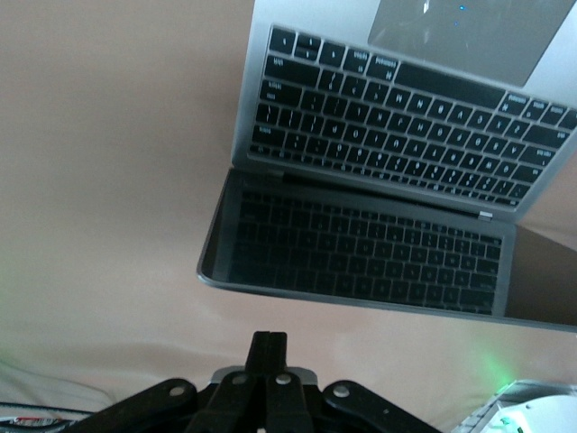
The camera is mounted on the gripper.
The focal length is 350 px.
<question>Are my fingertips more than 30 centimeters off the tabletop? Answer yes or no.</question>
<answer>No.</answer>
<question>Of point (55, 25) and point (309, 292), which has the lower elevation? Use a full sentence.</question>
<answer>The one that's lower is point (55, 25).</answer>
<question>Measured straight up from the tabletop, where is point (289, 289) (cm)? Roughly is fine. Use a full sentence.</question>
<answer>Measured up from the tabletop, point (289, 289) is at 18 centimeters.</answer>
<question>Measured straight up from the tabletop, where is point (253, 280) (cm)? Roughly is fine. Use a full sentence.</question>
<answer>Point (253, 280) is 18 centimeters above the tabletop.</answer>
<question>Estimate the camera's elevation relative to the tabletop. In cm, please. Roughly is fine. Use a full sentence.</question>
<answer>The camera is 29 centimeters above the tabletop.</answer>
